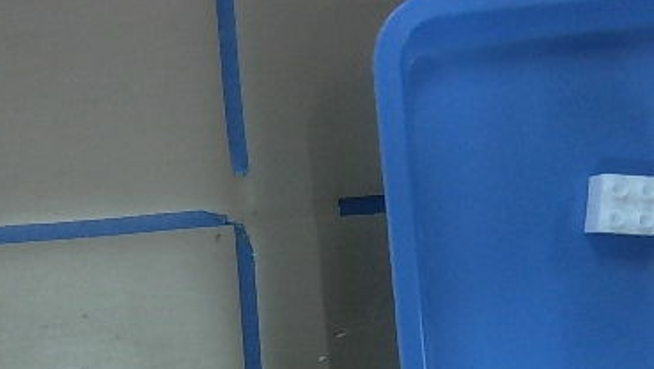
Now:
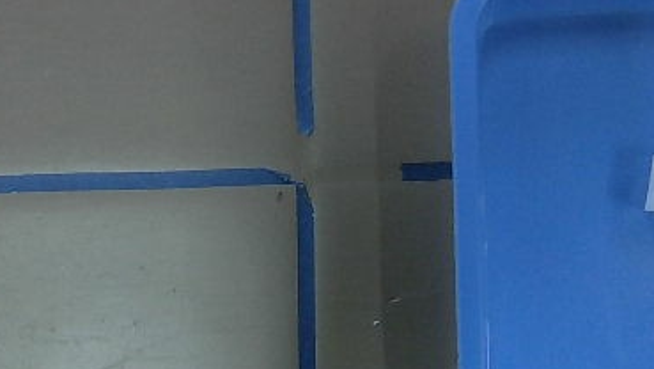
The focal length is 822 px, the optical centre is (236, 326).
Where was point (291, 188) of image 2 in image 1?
[229, 229]
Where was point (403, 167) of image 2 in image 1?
[340, 202]
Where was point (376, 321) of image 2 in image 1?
[322, 357]
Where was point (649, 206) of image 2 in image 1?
[588, 228]
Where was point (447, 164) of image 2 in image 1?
[381, 196]
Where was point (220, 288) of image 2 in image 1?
[164, 332]
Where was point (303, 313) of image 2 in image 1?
[249, 352]
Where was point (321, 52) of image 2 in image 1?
[251, 93]
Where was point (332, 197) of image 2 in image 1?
[270, 236]
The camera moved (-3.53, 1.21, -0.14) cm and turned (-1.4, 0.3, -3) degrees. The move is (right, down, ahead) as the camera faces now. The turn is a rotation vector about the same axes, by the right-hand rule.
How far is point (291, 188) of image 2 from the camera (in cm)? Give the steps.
Match in image 1: (229, 229)
Lens distortion: small
With the camera's turn undone = (229, 229) rotated by (1.4, -0.3, 3) degrees = (230, 208)
Disparity in x = 230 - 291 = -61 px
Pixels from centre = 230 - 236 = -6 px
Depth = (focal length * move right - pixels from centre * move ahead) / disparity = (822 * (-3.53) - (-6) * (-0.14)) / (-61) = (-2901.66 - 0.84) / (-61) = -2902.5 / (-61) = 47.6 cm
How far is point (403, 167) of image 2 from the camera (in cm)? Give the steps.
Match in image 1: (340, 202)
Lens distortion: small
With the camera's turn undone = (340, 202) rotated by (1.4, -0.3, 3) degrees = (343, 187)
Disparity in x = 343 - 403 = -60 px
Pixels from centre = 343 - 236 = 107 px
Depth = (focal length * move right - pixels from centre * move ahead) / disparity = (822 * (-3.53) - 107 * (-0.14)) / (-60) = (-2901.66 - (-14.98)) / (-60) = -2886.68 / (-60) = 48.1 cm
